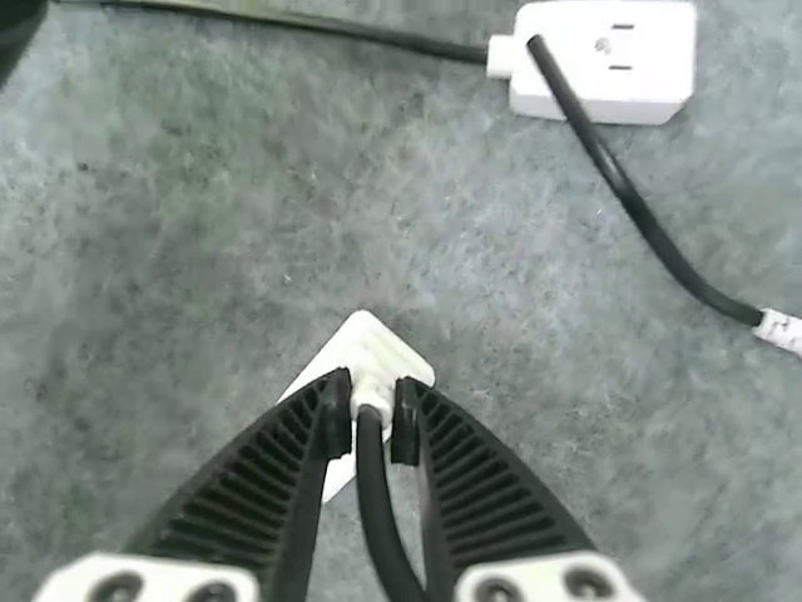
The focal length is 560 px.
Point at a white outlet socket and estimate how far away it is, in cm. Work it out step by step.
Pixel: (610, 59)
Edge pixels: (489, 62), (696, 62)
Size in the image = 696 - 489 = 207 px
Real size ≈ 5.7 cm
Depth = focal length · real size / size in the image = 560 · 5.7 / 207 = 15.4 cm
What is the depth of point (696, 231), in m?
0.182
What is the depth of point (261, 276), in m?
0.170
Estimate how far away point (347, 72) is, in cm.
17.4
